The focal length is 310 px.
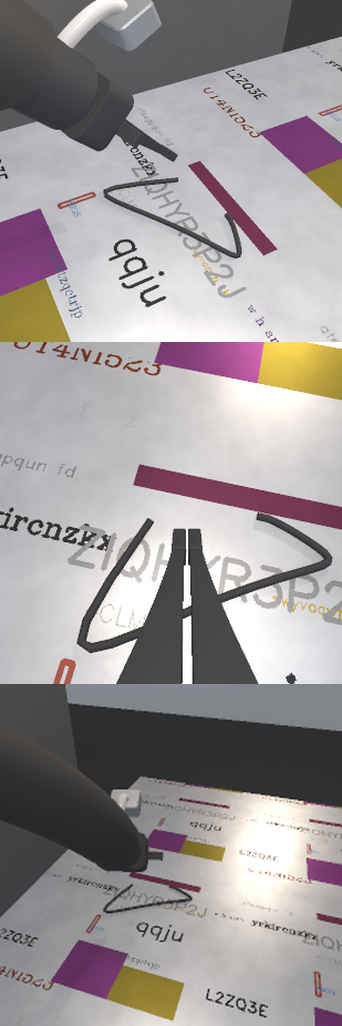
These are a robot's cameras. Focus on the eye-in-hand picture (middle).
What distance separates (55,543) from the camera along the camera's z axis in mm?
225

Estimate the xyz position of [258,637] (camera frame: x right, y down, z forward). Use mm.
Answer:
(57, 80, 206)

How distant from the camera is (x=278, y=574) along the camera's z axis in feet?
0.701

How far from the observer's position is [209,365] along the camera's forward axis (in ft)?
0.915

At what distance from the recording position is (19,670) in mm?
200

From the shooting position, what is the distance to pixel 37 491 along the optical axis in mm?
238

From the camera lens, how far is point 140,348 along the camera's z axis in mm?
285

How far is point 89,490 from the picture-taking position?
0.782ft

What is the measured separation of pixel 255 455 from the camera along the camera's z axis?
0.817ft

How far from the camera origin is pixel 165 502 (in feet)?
0.774
